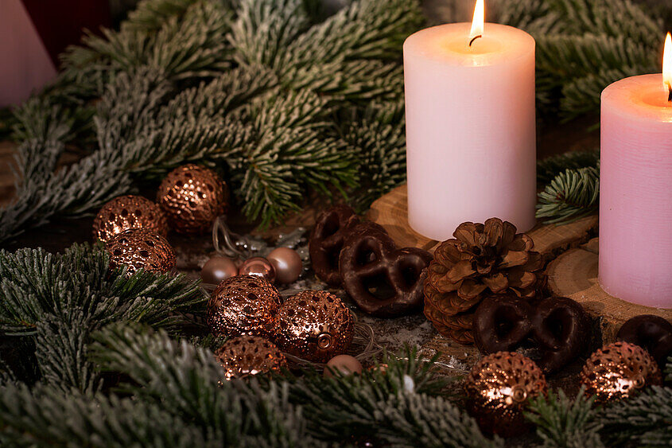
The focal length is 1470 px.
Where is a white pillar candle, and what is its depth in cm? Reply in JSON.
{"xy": [469, 128], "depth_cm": 77.8}
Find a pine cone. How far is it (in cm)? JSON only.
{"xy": [479, 274], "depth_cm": 72.9}
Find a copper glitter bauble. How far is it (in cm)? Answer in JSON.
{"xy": [502, 391], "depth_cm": 67.0}
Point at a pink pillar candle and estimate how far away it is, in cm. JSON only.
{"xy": [668, 191], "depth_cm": 70.7}
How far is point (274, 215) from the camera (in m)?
0.853
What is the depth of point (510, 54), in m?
0.775
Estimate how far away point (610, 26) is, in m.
0.988
